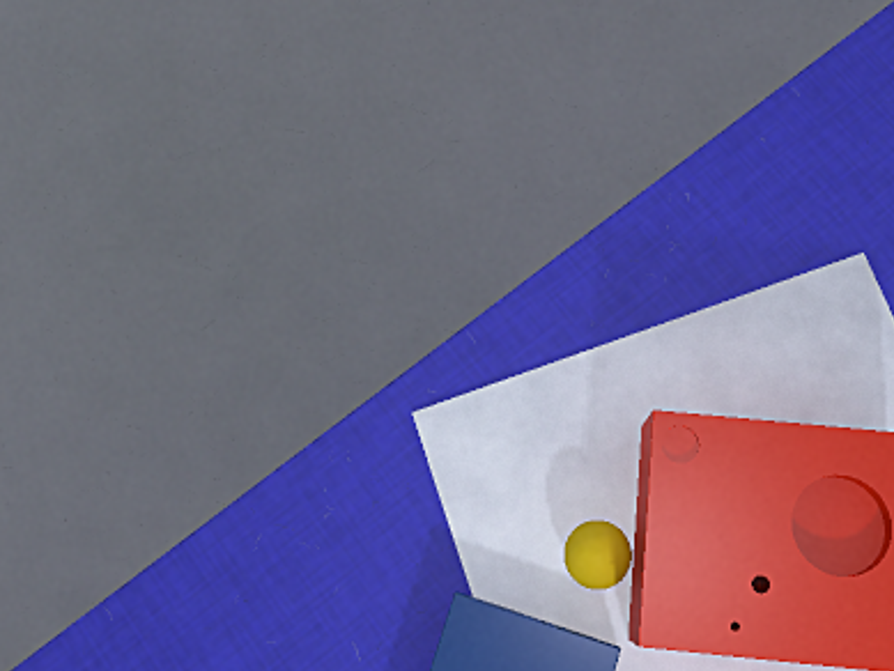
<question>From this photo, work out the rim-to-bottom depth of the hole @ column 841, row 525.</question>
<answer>0.5 inches</answer>
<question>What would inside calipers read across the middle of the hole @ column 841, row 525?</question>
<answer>2.1 inches</answer>
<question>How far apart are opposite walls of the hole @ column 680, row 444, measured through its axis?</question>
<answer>0.8 inches</answer>
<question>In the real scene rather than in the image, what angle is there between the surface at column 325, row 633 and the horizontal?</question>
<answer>0°</answer>
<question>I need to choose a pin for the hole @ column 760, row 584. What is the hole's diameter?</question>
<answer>0.4 inches</answer>
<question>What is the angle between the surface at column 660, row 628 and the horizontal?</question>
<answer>0°</answer>
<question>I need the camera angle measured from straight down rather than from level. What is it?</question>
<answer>13°</answer>
